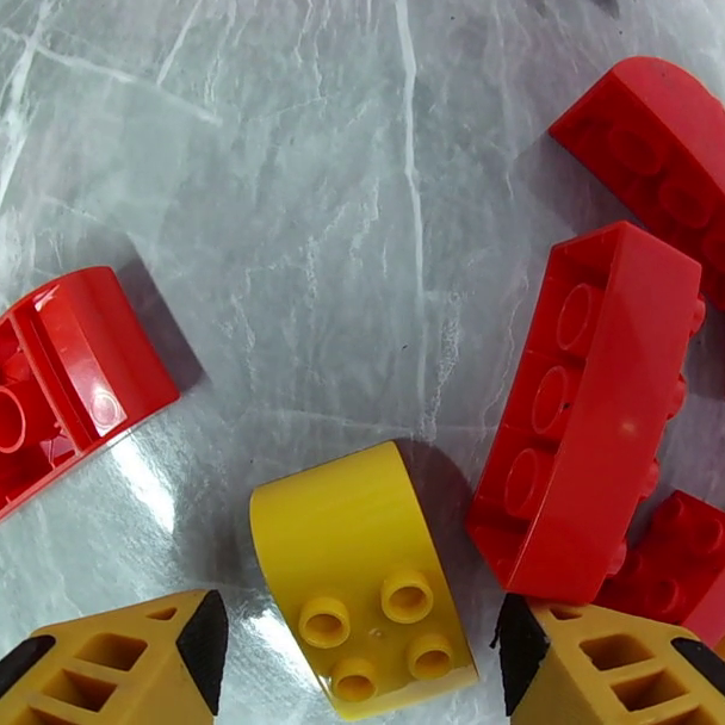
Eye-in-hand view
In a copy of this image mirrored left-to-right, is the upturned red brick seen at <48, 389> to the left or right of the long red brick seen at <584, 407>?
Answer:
right
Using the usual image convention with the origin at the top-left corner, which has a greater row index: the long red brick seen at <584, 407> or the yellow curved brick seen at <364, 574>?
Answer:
the yellow curved brick
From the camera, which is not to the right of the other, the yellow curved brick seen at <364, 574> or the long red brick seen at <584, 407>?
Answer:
the yellow curved brick
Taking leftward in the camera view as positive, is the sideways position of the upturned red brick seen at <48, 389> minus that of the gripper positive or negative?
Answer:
positive
